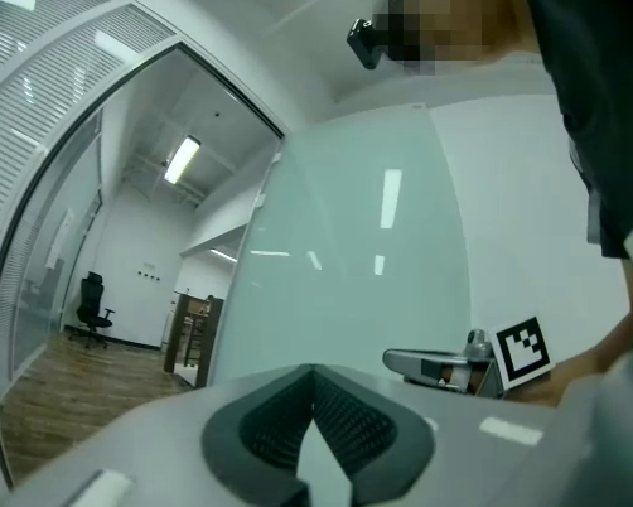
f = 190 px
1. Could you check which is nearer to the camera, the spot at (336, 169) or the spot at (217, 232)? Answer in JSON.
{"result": "spot at (336, 169)"}
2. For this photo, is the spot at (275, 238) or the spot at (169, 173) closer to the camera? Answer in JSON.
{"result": "spot at (275, 238)"}
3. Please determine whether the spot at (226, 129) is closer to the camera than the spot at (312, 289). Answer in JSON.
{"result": false}
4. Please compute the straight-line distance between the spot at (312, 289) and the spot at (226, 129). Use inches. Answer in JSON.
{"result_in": 120.2}
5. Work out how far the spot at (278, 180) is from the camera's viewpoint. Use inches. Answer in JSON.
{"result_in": 39.7}
